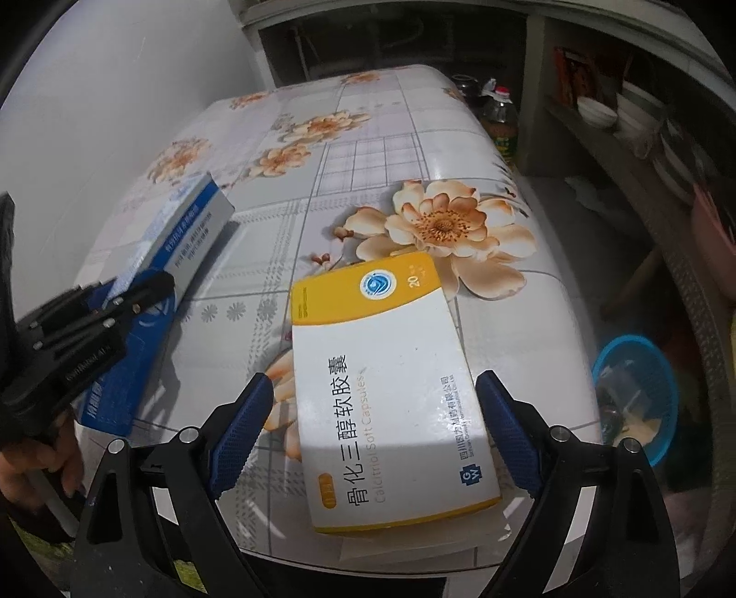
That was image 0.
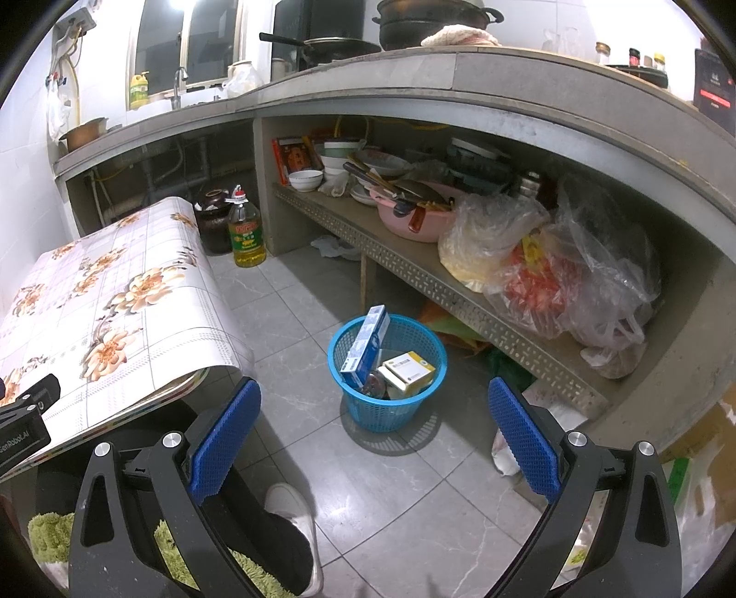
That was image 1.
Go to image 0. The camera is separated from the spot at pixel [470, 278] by 0.159 metres.
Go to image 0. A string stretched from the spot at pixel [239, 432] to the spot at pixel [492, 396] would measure 0.089 metres.
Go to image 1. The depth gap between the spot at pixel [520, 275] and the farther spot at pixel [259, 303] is 0.592 metres.
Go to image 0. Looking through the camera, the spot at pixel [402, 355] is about 0.110 metres away.
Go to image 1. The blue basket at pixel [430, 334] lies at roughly 0.643 metres from the camera.
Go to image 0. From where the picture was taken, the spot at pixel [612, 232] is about 0.734 metres away.
